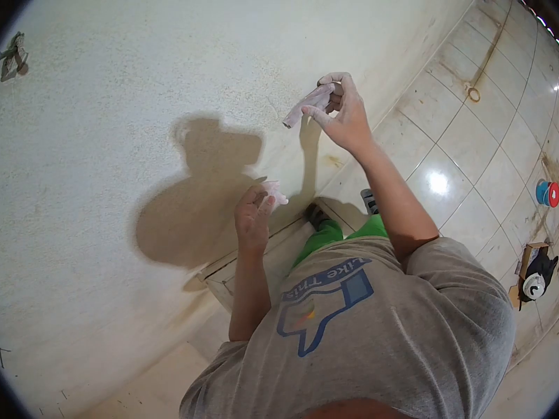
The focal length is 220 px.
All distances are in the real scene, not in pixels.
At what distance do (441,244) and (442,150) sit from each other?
1087 millimetres

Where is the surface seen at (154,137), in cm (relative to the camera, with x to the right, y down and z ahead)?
(-11.8, -6.7, 16.8)

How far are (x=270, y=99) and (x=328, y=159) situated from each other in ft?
2.139

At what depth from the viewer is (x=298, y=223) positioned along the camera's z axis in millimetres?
1311

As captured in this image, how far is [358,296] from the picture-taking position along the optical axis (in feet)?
0.892

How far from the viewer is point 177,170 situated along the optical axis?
0.230 metres

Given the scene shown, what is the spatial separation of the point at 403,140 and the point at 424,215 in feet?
3.317

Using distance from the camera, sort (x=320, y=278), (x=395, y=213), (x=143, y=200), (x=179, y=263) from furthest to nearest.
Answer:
(x=179, y=263)
(x=320, y=278)
(x=395, y=213)
(x=143, y=200)

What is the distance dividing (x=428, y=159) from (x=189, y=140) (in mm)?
1345

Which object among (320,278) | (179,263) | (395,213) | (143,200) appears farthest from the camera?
(179,263)

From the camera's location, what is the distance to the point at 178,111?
17.0 cm

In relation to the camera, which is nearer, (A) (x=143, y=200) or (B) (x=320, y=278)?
(A) (x=143, y=200)

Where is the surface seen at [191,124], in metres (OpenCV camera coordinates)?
(-0.092, -0.087, 0.197)

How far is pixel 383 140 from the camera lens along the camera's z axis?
114.5 centimetres

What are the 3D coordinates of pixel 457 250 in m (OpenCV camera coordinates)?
(0.297, 0.071, 0.265)

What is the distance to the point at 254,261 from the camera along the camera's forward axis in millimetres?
361

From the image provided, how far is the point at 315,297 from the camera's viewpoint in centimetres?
32.9

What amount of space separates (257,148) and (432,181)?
1.216 m

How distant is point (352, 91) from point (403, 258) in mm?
306

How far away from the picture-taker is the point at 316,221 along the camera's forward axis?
1.361 meters

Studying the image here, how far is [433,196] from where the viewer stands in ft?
3.574
